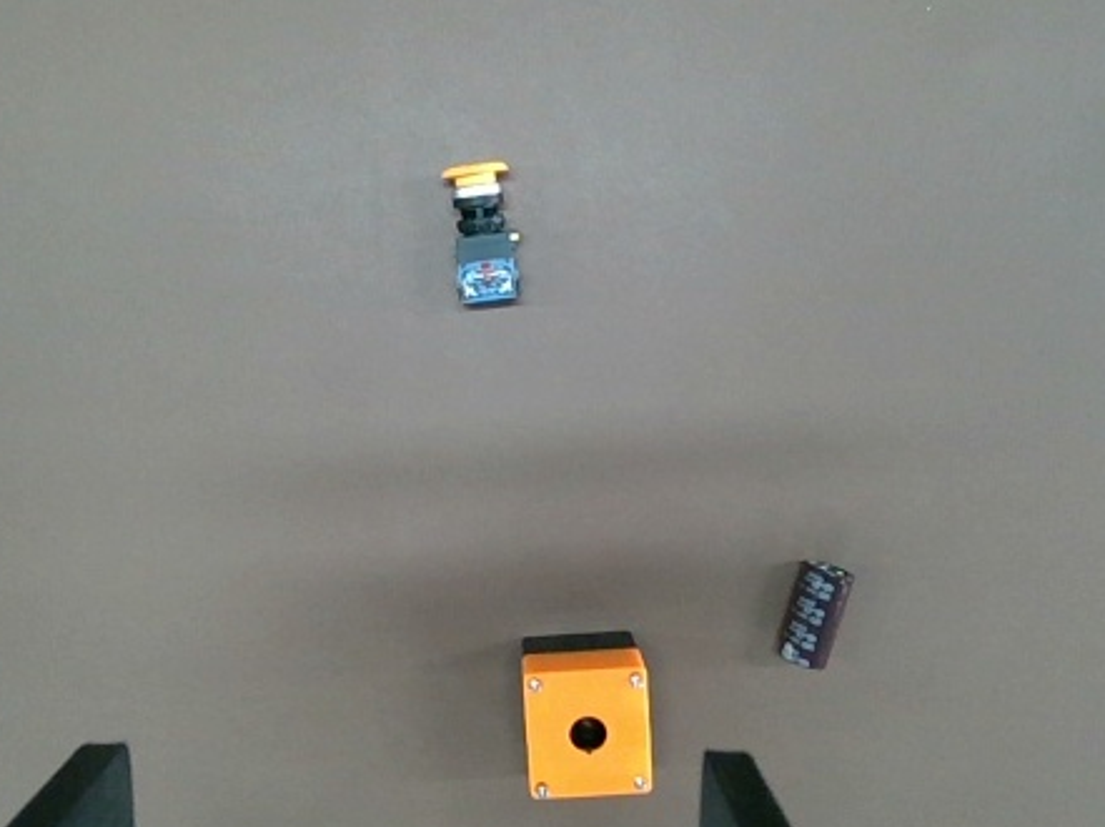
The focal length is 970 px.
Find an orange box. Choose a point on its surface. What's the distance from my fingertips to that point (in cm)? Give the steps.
Where the fingertips would meet: at (426, 775), depth ≈ 16.4 cm
Orange box: at (587, 682), depth ≈ 55.7 cm
Ahead = object depth - fingertip depth = 55.7 - 16.4 = 39.3 cm
Right of the fingertips ≈ 6.7 cm
Down from the fingertips ≈ 9.0 cm
Straight-line distance = √(ahead² + right² + down²) = √(39.3² + 6.7² + 9.0²) = 40.9 cm
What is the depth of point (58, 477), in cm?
61.0
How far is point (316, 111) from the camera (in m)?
0.58
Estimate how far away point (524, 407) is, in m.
0.60
